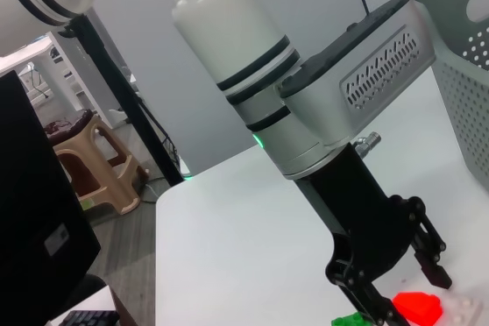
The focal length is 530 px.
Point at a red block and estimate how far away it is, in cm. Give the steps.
Pixel: (419, 307)
Edge pixels: (397, 295), (440, 317)
Span in pixels = √((440 - 397)² + (317 - 295)²) = 48 px
Real span ≈ 3.6 cm
Distance = focal length × real span / span in pixels = 530 × 3.6 / 48 = 39.8 cm
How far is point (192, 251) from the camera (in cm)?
62.6
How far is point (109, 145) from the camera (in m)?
2.794
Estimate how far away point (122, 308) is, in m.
1.004
